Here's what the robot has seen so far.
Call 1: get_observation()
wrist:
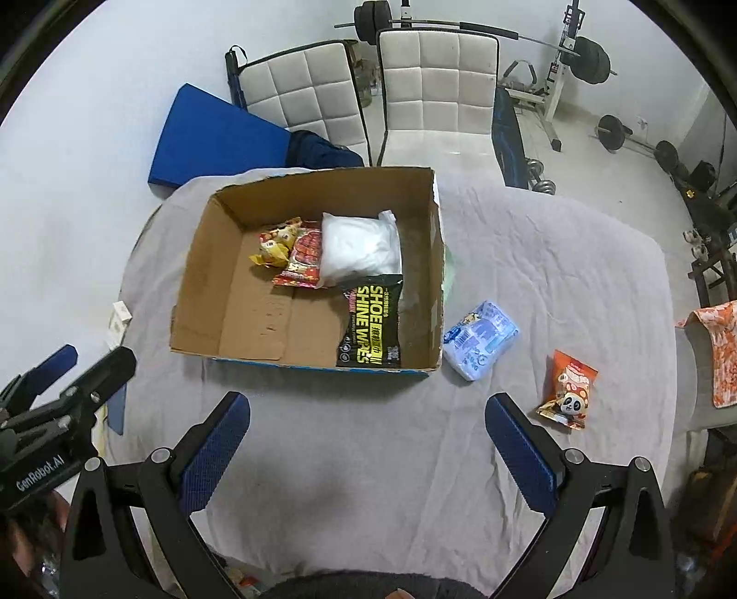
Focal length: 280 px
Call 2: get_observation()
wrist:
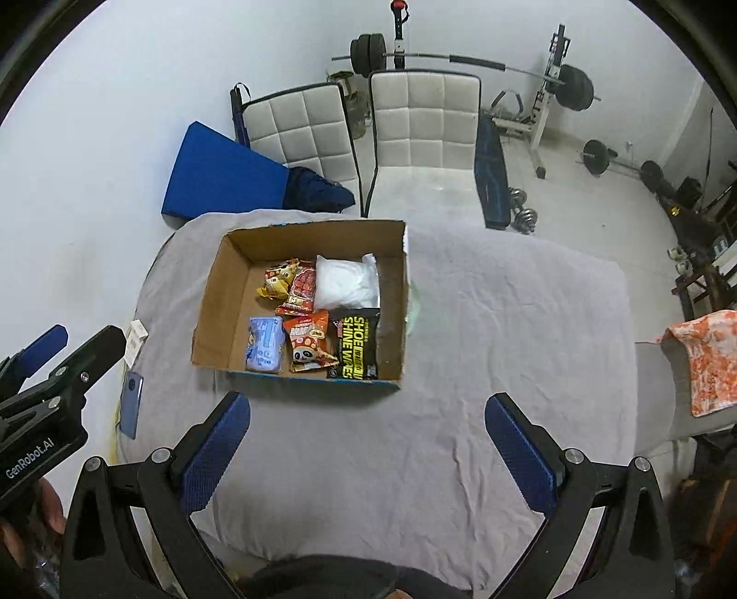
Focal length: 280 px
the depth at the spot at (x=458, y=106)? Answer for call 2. 77.3 cm
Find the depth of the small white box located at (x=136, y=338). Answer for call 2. 49.6 cm
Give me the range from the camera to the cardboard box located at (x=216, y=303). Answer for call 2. 45.8 cm
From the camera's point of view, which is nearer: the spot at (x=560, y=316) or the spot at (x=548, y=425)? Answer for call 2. the spot at (x=548, y=425)
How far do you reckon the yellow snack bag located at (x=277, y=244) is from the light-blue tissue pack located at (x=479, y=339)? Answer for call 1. 30.5 cm
